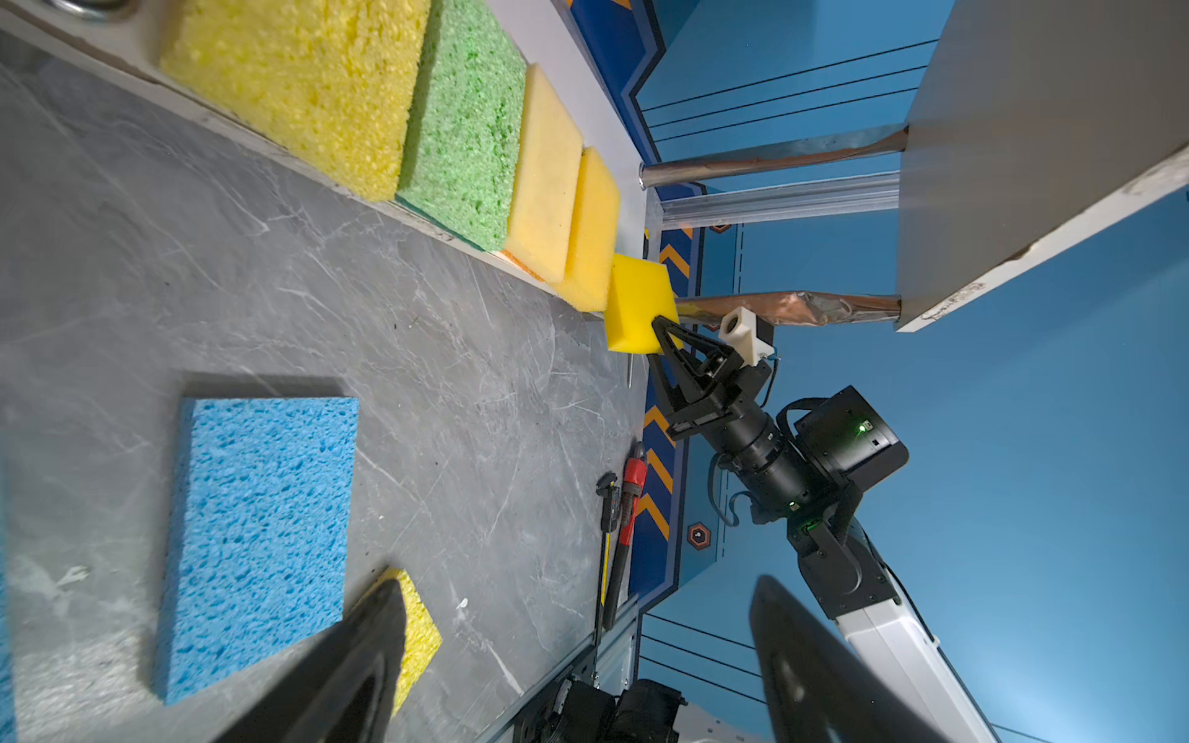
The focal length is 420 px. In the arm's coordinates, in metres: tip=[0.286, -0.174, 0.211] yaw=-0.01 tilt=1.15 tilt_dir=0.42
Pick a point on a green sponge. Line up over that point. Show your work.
Green sponge: at (468, 99)
Going straight down, the gripper lands at: (170, 478)
Gap right in the picture ≈ 0.101 m
Gap up in the picture ≈ 0.171 m
Picture right, in the arm's axes = (cos(yaw), sin(yaw)) = (cos(-0.01), sin(-0.01)) = (1.000, -0.010)
Picture up, in the arm's axes = (-sin(yaw), cos(yaw)) = (0.010, 1.000)
Move = gap right × picture right + gap up × picture up = 0.101 × (1.000, -0.010) + 0.171 × (0.010, 1.000) = (0.103, 0.170) m
Goal = tip + move = (0.286, -0.174) + (0.103, 0.170) = (0.389, -0.004) m
Length of the move = √(0.103² + 0.170²) = 0.199 m
Lined up to begin with (within 0.02 m)? 0.199 ≥ 0.02, so no
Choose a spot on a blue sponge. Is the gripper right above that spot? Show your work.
Blue sponge: at (266, 455)
Going straight down, the gripper lands at: (170, 478)
Gap right in the picture ≈ 0.033 m
Gap up in the picture ≈ 0.001 m
Picture right, in the arm's axes = (cos(yaw), sin(yaw)) = (cos(-0.01), sin(-0.01)) = (1.000, -0.010)
Picture up, in the arm's axes = (-sin(yaw), cos(yaw)) = (0.010, 1.000)
Move = gap right × picture right + gap up × picture up = 0.033 × (1.000, -0.010) + 0.001 × (0.010, 1.000) = (0.033, 0.001) m
Goal = tip + move = (0.286, -0.174) + (0.033, 0.001) = (0.319, -0.173) m
Length of the move = √(0.033² + 0.001²) = 0.033 m
Lined up (within 0.02 m)? 0.033 ≥ 0.02, so no
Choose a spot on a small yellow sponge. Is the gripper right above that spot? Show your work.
Small yellow sponge: at (641, 290)
Going straight down, the gripper lands at: (170, 478)
Gap right in the picture ≈ 0.309 m
Gap up in the picture ≈ 0.093 m
Picture right, in the arm's axes = (cos(yaw), sin(yaw)) = (cos(-0.01), sin(-0.01)) = (1.000, -0.010)
Picture up, in the arm's axes = (-sin(yaw), cos(yaw)) = (0.010, 1.000)
Move = gap right × picture right + gap up × picture up = 0.309 × (1.000, -0.010) + 0.093 × (0.010, 1.000) = (0.310, 0.090) m
Goal = tip + move = (0.286, -0.174) + (0.310, 0.090) = (0.596, -0.084) m
Length of the move = √(0.310² + 0.090²) = 0.323 m
Lined up (within 0.02 m)? 0.323 ≥ 0.02, so no
